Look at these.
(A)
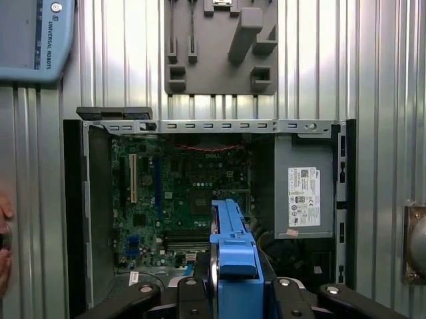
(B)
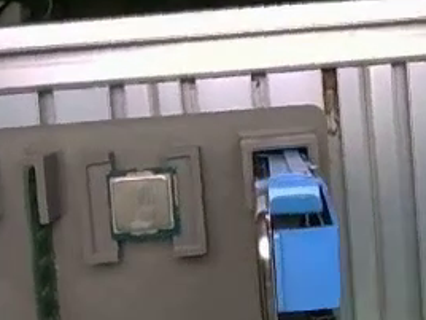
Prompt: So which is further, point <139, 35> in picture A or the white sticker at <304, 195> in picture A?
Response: Point <139, 35> in picture A

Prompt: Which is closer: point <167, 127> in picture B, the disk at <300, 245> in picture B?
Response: The disk at <300, 245> in picture B

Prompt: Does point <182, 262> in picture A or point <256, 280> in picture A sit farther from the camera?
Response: Point <182, 262> in picture A

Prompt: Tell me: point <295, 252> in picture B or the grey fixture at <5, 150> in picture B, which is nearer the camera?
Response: Point <295, 252> in picture B

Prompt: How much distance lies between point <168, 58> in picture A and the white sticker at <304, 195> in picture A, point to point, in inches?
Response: 12.7 inches

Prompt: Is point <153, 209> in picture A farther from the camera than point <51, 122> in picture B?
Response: Yes

